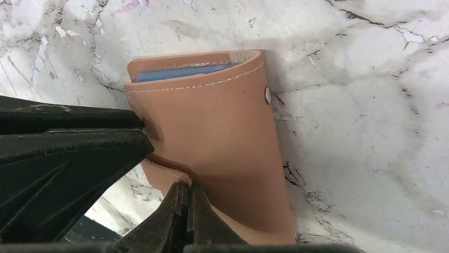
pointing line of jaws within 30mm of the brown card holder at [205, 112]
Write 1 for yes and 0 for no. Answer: 0
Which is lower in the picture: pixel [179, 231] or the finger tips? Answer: pixel [179, 231]
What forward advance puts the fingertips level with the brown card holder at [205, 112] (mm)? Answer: 5
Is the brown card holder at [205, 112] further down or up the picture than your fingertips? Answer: up
